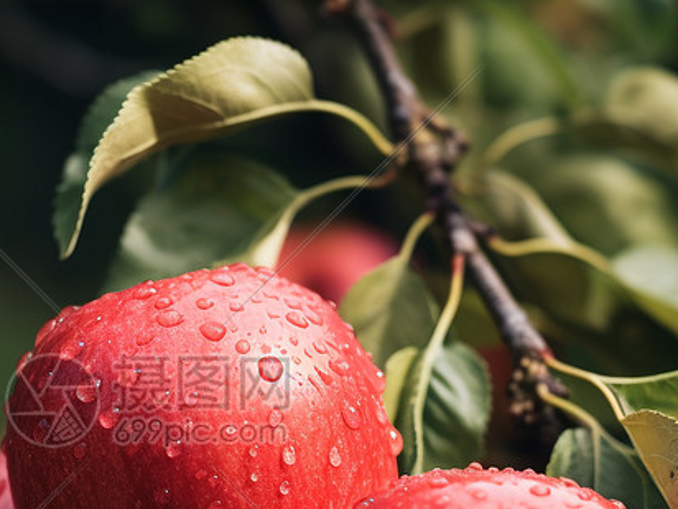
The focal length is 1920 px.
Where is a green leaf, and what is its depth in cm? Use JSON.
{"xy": [201, 114], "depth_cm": 42.4}
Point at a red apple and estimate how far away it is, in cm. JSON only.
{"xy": [191, 453], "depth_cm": 36.6}
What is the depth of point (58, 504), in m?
0.377
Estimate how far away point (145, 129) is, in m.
0.415
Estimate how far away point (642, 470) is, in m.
0.399
